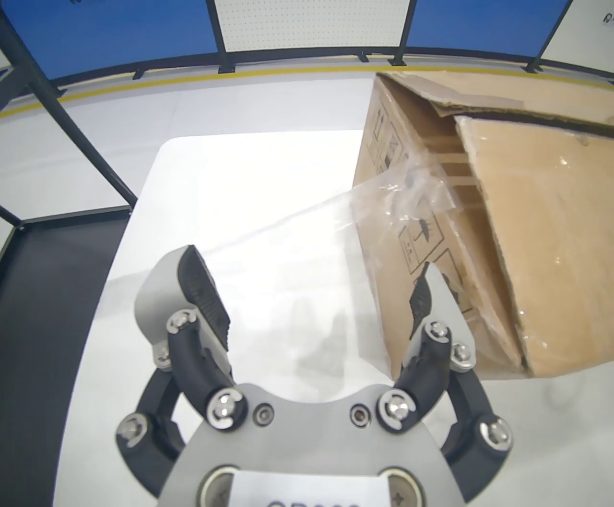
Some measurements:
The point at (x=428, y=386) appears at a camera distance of 6.9 cm.
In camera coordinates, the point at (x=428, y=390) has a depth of 6.8 cm.
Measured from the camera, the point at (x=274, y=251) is 29.2 cm away.
